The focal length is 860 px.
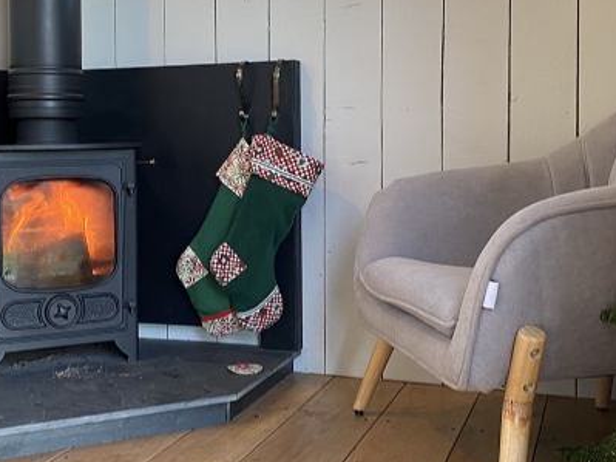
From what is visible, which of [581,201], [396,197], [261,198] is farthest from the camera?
[261,198]

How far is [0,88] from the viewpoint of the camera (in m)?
2.57

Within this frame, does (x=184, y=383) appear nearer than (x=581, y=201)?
No

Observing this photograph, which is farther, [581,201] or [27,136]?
[27,136]

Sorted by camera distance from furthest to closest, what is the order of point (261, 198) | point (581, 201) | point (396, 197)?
point (261, 198), point (396, 197), point (581, 201)

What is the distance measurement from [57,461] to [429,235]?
3.24 ft

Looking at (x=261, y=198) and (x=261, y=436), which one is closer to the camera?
(x=261, y=436)

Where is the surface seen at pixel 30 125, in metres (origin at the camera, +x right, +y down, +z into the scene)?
(-0.78, -0.29, 2.34)

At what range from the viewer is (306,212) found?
263 centimetres

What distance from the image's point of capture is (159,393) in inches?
83.9

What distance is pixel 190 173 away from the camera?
2.66 metres

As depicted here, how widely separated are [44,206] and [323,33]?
3.17 ft

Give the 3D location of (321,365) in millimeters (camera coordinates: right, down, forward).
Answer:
(41, 407, 2654)

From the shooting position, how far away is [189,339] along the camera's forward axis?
274cm

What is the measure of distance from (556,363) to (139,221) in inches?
61.8

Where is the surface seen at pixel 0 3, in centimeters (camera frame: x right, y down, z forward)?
(-97, -71, 262)

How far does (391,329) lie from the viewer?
1.85 meters

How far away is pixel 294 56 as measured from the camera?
8.54ft

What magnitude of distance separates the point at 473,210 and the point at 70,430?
108 centimetres

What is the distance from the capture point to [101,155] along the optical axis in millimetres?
2319

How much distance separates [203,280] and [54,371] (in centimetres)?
51

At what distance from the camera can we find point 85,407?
202cm

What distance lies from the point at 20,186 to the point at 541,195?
1351mm
